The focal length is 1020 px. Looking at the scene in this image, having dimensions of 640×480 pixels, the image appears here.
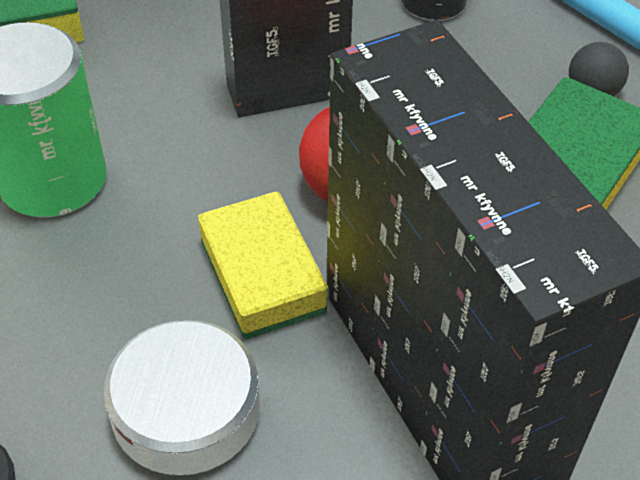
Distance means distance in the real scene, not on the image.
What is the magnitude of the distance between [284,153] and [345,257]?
0.163m

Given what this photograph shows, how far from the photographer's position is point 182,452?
539 mm

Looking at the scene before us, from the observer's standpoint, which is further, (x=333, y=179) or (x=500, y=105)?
(x=333, y=179)

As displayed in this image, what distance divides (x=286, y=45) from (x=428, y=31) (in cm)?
21.9

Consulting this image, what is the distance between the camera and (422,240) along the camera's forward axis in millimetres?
466

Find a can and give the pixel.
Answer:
(46, 123)

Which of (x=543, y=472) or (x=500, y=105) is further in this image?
(x=543, y=472)

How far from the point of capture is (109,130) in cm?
73.5

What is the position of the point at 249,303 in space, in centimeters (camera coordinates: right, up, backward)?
(-4.2, -3.8, -60.4)

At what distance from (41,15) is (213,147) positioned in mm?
173

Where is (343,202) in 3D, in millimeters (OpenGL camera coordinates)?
(13, 20, -550)

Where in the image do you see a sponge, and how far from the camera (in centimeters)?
(262, 265), 62.2 centimeters

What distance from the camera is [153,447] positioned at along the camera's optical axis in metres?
0.539

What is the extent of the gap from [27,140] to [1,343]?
0.124m

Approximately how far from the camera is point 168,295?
642 mm

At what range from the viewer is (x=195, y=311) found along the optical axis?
63.4 centimetres

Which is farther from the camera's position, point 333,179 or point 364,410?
point 364,410

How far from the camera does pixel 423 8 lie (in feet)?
2.635

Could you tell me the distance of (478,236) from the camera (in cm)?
41.8
